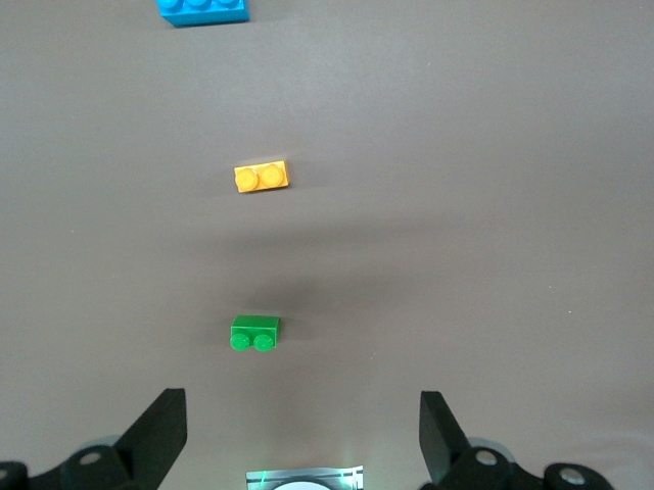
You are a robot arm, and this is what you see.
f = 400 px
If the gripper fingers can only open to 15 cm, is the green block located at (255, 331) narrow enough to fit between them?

yes

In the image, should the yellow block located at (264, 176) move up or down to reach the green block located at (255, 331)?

down

